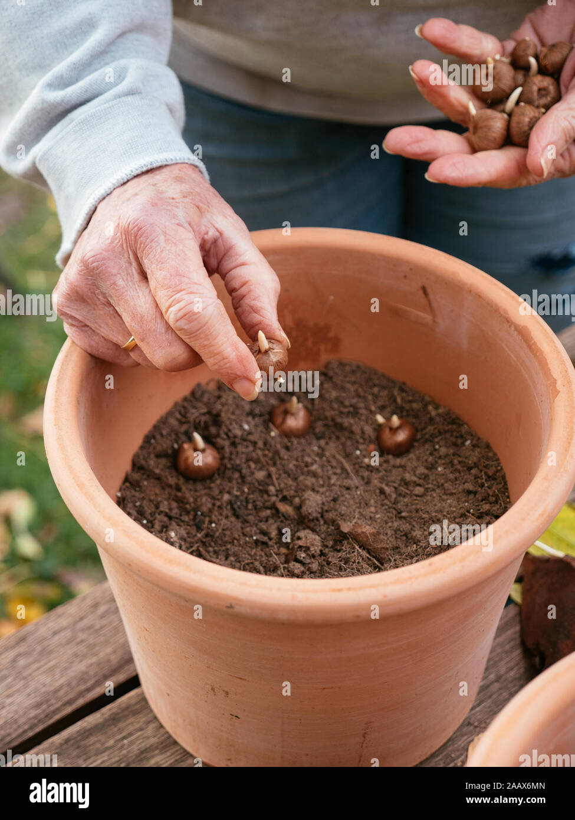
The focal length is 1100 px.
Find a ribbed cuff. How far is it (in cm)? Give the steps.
Pixel: (107, 157)
Edge pixels: (55, 200), (167, 110)
Apparent span = sqrt((167 - 55)^2 + (200 - 110)^2) = 144 px
Physical span ≈ 8.5 cm
Depth = focal length * physical span / apparent span = 1100 * 8.5 / 144 = 64.9 cm
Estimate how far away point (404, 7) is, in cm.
78.6
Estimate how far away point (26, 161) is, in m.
0.686
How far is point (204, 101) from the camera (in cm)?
89.8
